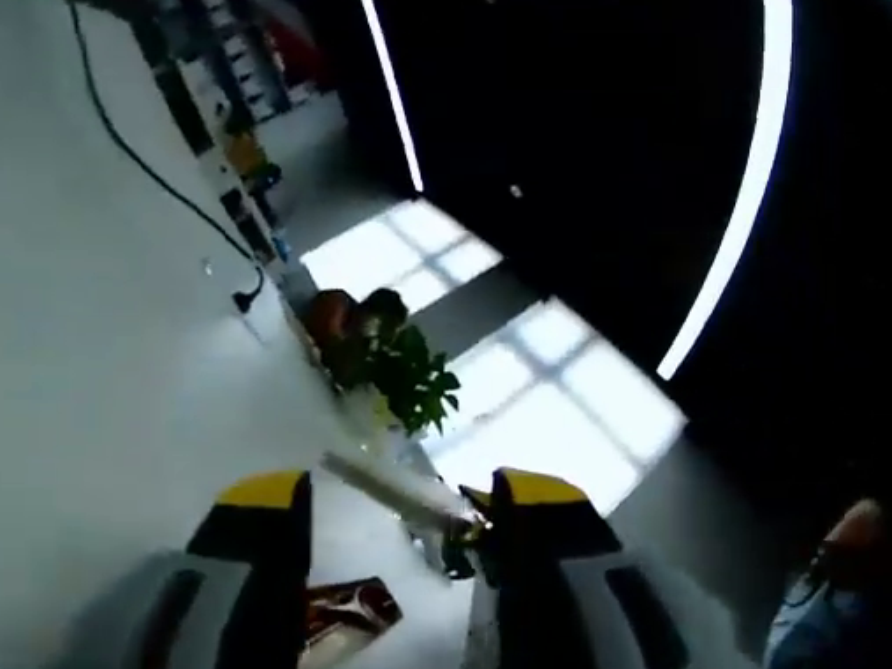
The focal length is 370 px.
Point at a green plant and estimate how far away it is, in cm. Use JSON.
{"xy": [412, 375], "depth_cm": 110.3}
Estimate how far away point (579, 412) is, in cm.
255.9
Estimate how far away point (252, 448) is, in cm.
27.8
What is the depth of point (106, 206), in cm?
20.9
